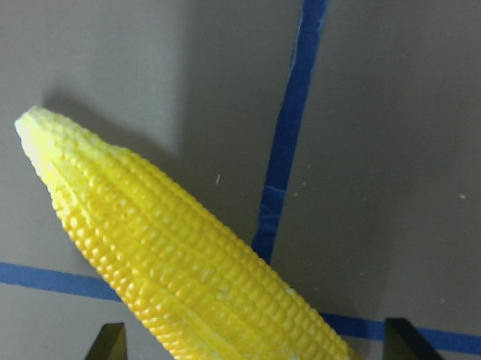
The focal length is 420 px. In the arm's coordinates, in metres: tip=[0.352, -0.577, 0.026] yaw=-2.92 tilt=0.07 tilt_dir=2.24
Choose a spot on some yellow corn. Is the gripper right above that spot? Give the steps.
Yellow corn: at (229, 320)
Going straight down, the gripper lands at: (251, 330)
Gap right in the picture ≈ -0.009 m
Gap up in the picture ≈ 0.006 m
Picture right, in the arm's axes = (cos(yaw), sin(yaw)) = (cos(-2.92), sin(-2.92)) = (-0.976, -0.220)
Picture up, in the arm's axes = (-sin(yaw), cos(yaw)) = (0.220, -0.976)
Move = gap right · picture right + gap up · picture up = -0.009 · (-0.976, -0.220) + 0.006 · (0.220, -0.976) = (0.010, -0.004) m
New position = tip + move = (0.352, -0.577) + (0.010, -0.004) = (0.362, -0.581) m
Distance to move = √(0.010² + (-0.004)²) = 0.011 m
Lined up (within 0.02 m)? 0.011 < 0.02, so yes
